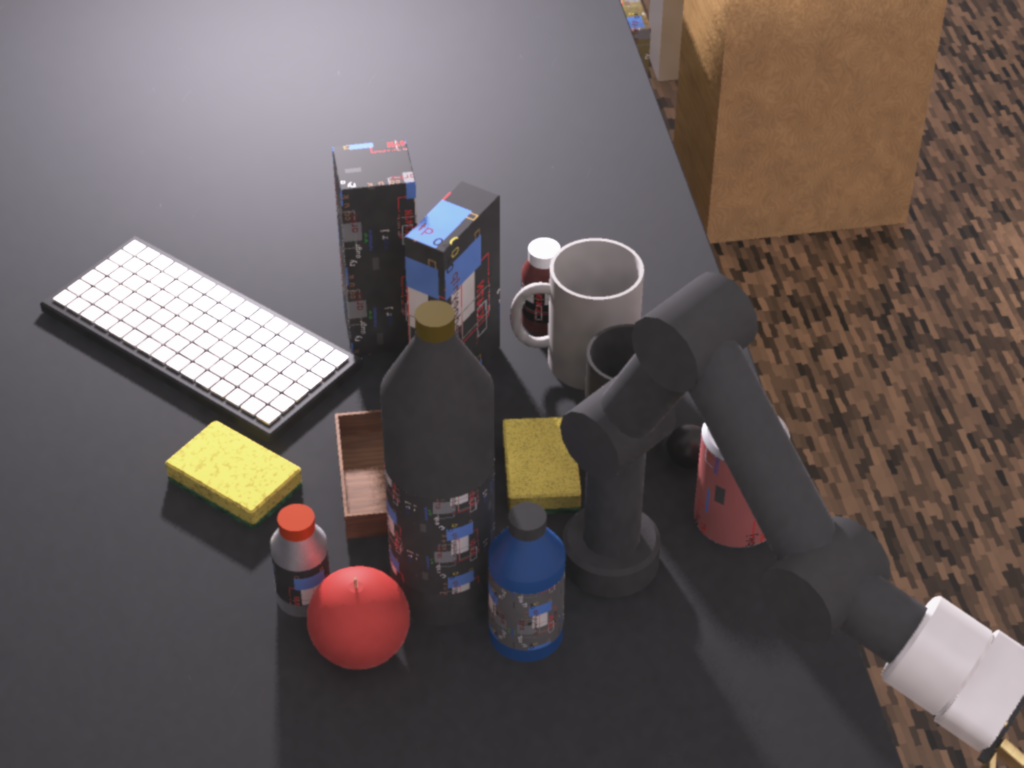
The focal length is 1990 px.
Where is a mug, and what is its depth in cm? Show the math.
Position in the image: (582, 313)
Opposite edges: (547, 346), (626, 246)
Apparent size = sqrt((626 - 547)^2 + (346 - 246)^2) = 127 px
Physical size ≈ 11.9 cm
Depth = focal length * physical size / apparent size = 1990 * 11.9 / 127 = 186.5 cm
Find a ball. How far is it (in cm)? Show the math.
Position in the image: (685, 446)
Opposite edges: (681, 466), (685, 425)
Apparent size = sqrt((685 - 681)^2 + (466 - 425)^2) = 41 px
Physical size ≈ 3.7 cm
Depth = focal length * physical size / apparent size = 1990 * 3.7 / 41 = 179.6 cm
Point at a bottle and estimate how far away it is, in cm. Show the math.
Position in the image: (439, 471)
Opposite edges: (384, 463), (493, 462)
Apparent size = sqrt((493 - 384)^2 + (463 - 462)^2) = 109 px
Physical size ≈ 8.5 cm
Depth = focal length * physical size / apparent size = 1990 * 8.5 / 109 = 155.2 cm
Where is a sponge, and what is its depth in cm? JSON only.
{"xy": [234, 475], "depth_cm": 175.9}
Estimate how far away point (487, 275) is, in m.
1.827
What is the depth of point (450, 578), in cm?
162.7
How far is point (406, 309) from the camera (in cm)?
187.6
